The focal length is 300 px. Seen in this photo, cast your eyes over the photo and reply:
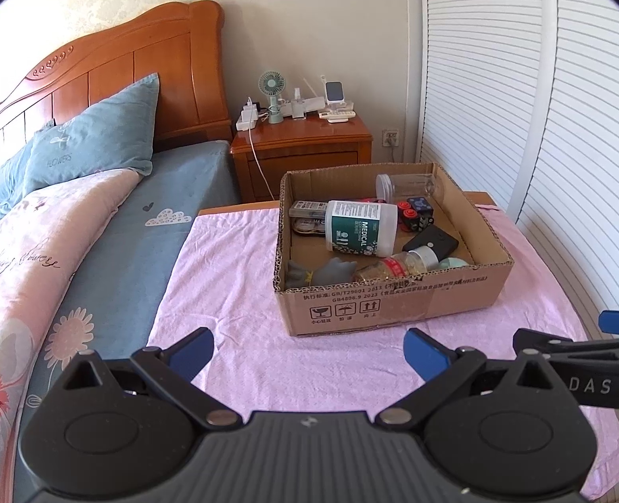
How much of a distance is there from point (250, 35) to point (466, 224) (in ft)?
3.770

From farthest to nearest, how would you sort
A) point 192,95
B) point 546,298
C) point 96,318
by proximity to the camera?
1. point 192,95
2. point 96,318
3. point 546,298

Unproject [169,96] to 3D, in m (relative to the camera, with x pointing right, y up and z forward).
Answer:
(-0.538, 0.602, 0.937)

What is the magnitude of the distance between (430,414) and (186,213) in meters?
0.723

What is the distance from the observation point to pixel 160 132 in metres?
1.016

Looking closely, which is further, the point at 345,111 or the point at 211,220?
the point at 345,111

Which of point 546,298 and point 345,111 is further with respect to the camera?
point 345,111

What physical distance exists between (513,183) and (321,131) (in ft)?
2.088

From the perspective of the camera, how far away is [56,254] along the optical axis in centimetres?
46.6

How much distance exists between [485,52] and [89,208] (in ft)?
3.924

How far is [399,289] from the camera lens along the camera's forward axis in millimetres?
267

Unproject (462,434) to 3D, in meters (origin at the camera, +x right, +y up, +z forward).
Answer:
(0.033, -0.039, 0.048)

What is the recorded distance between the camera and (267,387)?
0.886 feet

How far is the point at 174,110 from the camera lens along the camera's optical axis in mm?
971

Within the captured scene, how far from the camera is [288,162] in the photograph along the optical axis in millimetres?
965

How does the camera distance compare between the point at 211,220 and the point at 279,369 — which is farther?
the point at 211,220

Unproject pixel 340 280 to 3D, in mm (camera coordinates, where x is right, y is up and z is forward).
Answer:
(31, -29, 298)

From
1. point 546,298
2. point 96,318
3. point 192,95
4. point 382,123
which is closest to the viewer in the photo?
point 546,298

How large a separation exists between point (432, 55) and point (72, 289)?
1442mm

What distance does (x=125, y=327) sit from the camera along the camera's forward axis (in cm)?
43.3

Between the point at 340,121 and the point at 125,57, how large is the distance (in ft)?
3.072

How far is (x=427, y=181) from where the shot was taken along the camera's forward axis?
0.438 m

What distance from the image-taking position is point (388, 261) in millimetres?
304
